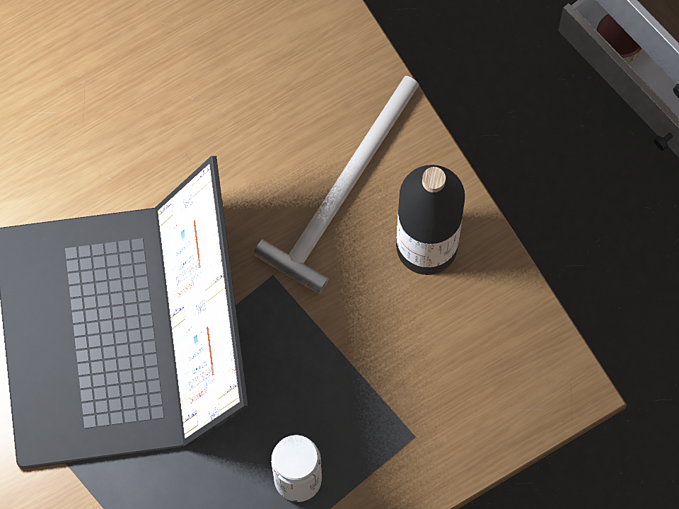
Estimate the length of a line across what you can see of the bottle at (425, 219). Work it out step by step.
Physical span ≈ 8.5 cm
Endpoints: (398, 216), (461, 223)
Span in the image = √((461 − 398)² + (223 − 216)²) = 63 px
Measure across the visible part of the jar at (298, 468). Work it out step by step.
Physical span ≈ 6.4 cm
Endpoints: (272, 470), (320, 467)
Span in the image = √((320 − 272)² + (470 − 467)²) = 48 px
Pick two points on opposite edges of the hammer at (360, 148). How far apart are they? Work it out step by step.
Physical span ≈ 34.0 cm
Endpoints: (286, 274), (403, 77)
Span in the image = √((403 − 286)² + (274 − 77)²) = 229 px
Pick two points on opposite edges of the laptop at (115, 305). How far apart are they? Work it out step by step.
Physical span ≈ 35.1 cm
Endpoints: (104, 214), (134, 454)
Span in the image = √((134 − 104)² + (454 − 214)²) = 242 px
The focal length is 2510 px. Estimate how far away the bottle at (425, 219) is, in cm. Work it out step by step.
Distance = focal length × physical span ÷ span in the image = 2510 × 8.5 ÷ 63 = 338.7 cm
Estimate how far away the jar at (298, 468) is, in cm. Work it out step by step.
Distance = focal length × physical span ÷ span in the image = 2510 × 6.4 ÷ 48 = 334.7 cm
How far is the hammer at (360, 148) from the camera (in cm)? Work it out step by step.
Distance = focal length × physical span ÷ span in the image = 2510 × 34.0 ÷ 229 = 372.7 cm
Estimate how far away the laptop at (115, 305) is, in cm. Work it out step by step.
Distance = focal length × physical span ÷ span in the image = 2510 × 35.1 ÷ 242 = 364.1 cm
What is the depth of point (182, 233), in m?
3.481
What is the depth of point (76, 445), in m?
3.479
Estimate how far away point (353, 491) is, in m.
3.472
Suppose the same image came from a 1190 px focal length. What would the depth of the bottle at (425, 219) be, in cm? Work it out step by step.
Distance = focal length × physical span ÷ span in the image = 1190 × 8.5 ÷ 63 = 160.6 cm
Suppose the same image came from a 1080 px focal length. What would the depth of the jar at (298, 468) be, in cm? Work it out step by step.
Distance = focal length × physical span ÷ span in the image = 1080 × 6.4 ÷ 48 = 144.0 cm
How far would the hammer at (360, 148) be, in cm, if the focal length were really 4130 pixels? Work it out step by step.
Distance = focal length × physical span ÷ span in the image = 4130 × 34.0 ÷ 229 = 613.2 cm
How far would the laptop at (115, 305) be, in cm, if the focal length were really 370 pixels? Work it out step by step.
Distance = focal length × physical span ÷ span in the image = 370 × 35.1 ÷ 242 = 53.7 cm
